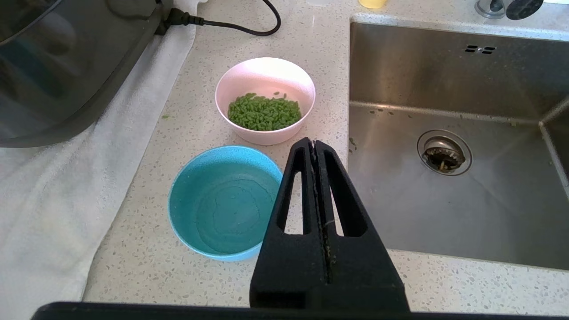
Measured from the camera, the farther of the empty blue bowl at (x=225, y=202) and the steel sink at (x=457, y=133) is the steel sink.
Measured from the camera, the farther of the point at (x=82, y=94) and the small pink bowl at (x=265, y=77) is the small pink bowl at (x=265, y=77).
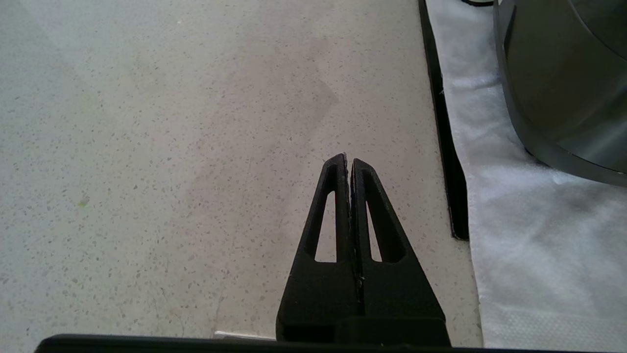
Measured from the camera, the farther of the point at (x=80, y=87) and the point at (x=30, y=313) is the point at (x=80, y=87).
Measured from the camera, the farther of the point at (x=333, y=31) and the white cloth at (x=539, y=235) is the point at (x=333, y=31).
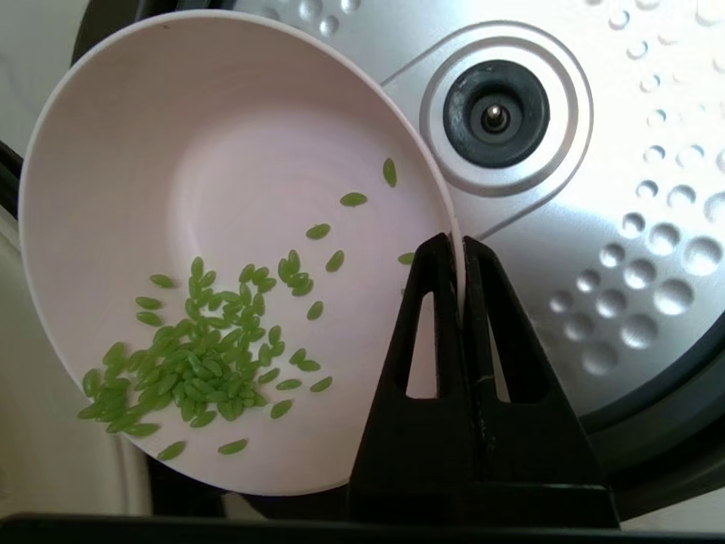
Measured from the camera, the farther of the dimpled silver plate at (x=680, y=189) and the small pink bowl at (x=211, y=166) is the small pink bowl.
